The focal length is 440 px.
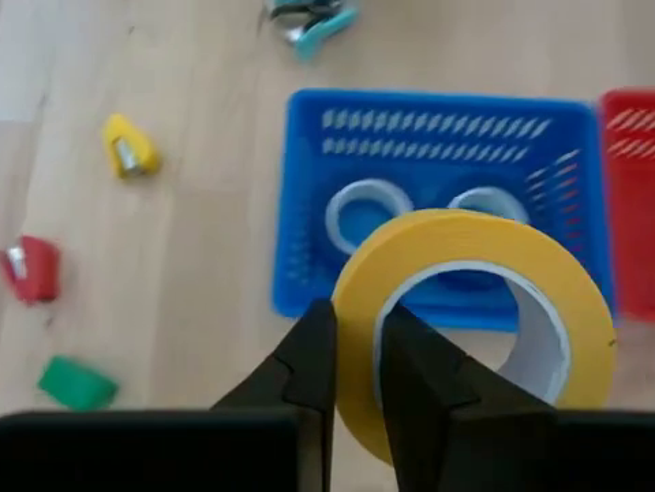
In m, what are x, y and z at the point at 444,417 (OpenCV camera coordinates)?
(0.016, 0.024, 0.062)

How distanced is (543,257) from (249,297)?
0.627 feet

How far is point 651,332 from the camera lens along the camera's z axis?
0.827ft

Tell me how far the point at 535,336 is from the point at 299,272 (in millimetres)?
140

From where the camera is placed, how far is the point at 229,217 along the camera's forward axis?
267mm

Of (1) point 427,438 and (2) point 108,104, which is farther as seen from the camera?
(2) point 108,104

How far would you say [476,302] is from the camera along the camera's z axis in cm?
24.4

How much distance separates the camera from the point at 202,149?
27.7 cm

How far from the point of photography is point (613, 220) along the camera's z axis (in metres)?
0.262

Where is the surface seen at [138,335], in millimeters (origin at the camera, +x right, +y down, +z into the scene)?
(-109, 51, 251)

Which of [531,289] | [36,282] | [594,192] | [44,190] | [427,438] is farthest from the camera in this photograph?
[44,190]

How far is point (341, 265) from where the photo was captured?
0.256 m

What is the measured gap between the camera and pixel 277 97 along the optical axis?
0.285m

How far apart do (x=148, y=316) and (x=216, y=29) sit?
0.194 m

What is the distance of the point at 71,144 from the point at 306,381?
0.279 meters

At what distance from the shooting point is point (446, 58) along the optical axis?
291 millimetres

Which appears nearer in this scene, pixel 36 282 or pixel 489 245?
pixel 489 245

